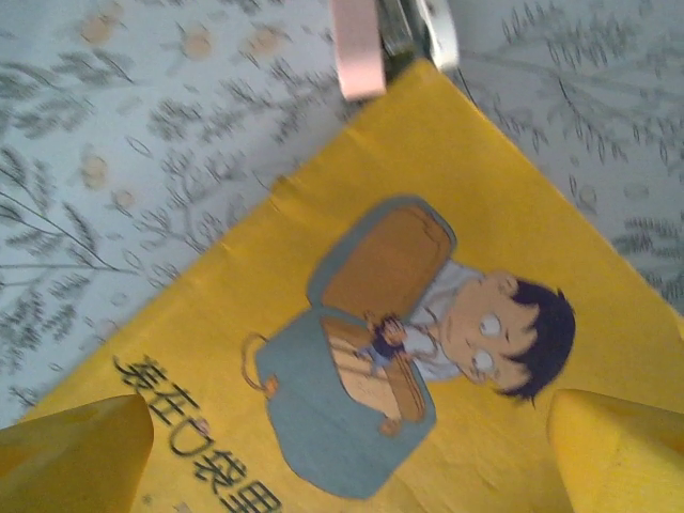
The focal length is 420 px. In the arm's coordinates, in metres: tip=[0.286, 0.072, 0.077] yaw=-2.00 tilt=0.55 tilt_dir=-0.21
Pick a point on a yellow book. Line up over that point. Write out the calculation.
Yellow book: pixel (367, 352)
Spot straight below the gripper: (368, 374)
Gap right in the image ≈ 0.000 m
Gap up in the image ≈ 0.008 m
Image right, in the arm's axes = (cos(yaw), sin(yaw)) = (cos(-2.00), sin(-2.00)) = (-0.416, -0.909)
Image up, in the arm's axes = (-sin(yaw), cos(yaw)) = (0.909, -0.416)
Move = gap right · image right + gap up · image up = 0.000 · (-0.416, -0.909) + 0.008 · (0.909, -0.416) = (0.007, -0.003) m
Goal = tip + move = (0.286, 0.072) + (0.007, -0.003) = (0.293, 0.069) m
Distance to move = √(0.007² + (-0.003)²) = 0.008 m
Lined up before the move (within 0.02 m)? 0.008 < 0.02, so yes
